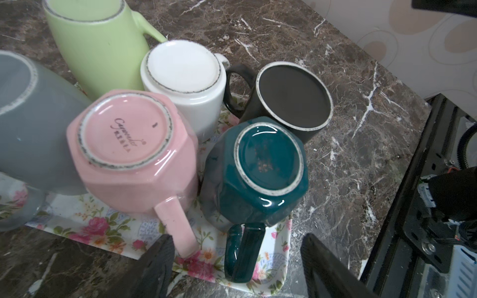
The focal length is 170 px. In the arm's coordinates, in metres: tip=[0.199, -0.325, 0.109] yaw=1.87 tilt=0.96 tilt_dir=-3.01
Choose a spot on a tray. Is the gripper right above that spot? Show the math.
Tray: at (85, 219)
Going straight down, the gripper lands at: (225, 244)
Gap right in the picture ≈ -0.128 m
Gap up in the picture ≈ 0.022 m
Picture right, in the arm's axes = (cos(yaw), sin(yaw)) = (cos(1.87), sin(1.87)) = (-0.295, 0.956)
Picture up, in the arm's axes = (-sin(yaw), cos(yaw)) = (-0.956, -0.295)
Move = gap right · picture right + gap up · picture up = -0.128 · (-0.295, 0.956) + 0.022 · (-0.956, -0.295) = (0.017, -0.129) m
Goal = tip + move = (0.199, -0.325) + (0.017, -0.129) = (0.216, -0.454) m
Distance to move = √(0.017² + (-0.129)²) = 0.130 m
Lined up (within 0.02 m)? 0.130 ≥ 0.02, so no
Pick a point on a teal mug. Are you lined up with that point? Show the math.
Teal mug: at (258, 165)
Going straight down, the gripper lands at: (225, 244)
Gap right in the picture ≈ 0.011 m
Gap up in the picture ≈ 0.040 m
Picture right, in the arm's axes = (cos(yaw), sin(yaw)) = (cos(1.87), sin(1.87)) = (-0.295, 0.956)
Picture up, in the arm's axes = (-sin(yaw), cos(yaw)) = (-0.956, -0.295)
Move = gap right · picture right + gap up · picture up = 0.011 · (-0.295, 0.956) + 0.040 · (-0.956, -0.295) = (-0.041, -0.001) m
Goal = tip + move = (0.199, -0.325) + (-0.041, -0.001) = (0.158, -0.326) m
Distance to move = √((-0.041)² + (-0.001)²) = 0.041 m
Lined up (within 0.02 m)? 0.041 ≥ 0.02, so no
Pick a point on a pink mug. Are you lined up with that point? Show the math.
Pink mug: at (129, 144)
Going straight down, the gripper lands at: (225, 244)
Gap right in the picture ≈ -0.062 m
Gap up in the picture ≈ 0.046 m
Picture right, in the arm's axes = (cos(yaw), sin(yaw)) = (cos(1.87), sin(1.87)) = (-0.295, 0.956)
Picture up, in the arm's axes = (-sin(yaw), cos(yaw)) = (-0.956, -0.295)
Move = gap right · picture right + gap up · picture up = -0.062 · (-0.295, 0.956) + 0.046 · (-0.956, -0.295) = (-0.026, -0.073) m
Goal = tip + move = (0.199, -0.325) + (-0.026, -0.073) = (0.173, -0.398) m
Distance to move = √((-0.026)² + (-0.073)²) = 0.077 m
Lined up (within 0.02 m)? 0.077 ≥ 0.02, so no
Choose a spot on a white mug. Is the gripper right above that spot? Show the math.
White mug: at (180, 77)
Going straight down, the gripper lands at: (225, 244)
Gap right in the picture ≈ -0.047 m
Gap up in the picture ≈ 0.130 m
Picture right, in the arm's axes = (cos(yaw), sin(yaw)) = (cos(1.87), sin(1.87)) = (-0.295, 0.956)
Picture up, in the arm's axes = (-sin(yaw), cos(yaw)) = (-0.956, -0.295)
Move = gap right · picture right + gap up · picture up = -0.047 · (-0.295, 0.956) + 0.130 · (-0.956, -0.295) = (-0.110, -0.083) m
Goal = tip + move = (0.199, -0.325) + (-0.110, -0.083) = (0.089, -0.408) m
Distance to move = √((-0.110)² + (-0.083)²) = 0.138 m
Lined up (within 0.02 m)? 0.138 ≥ 0.02, so no
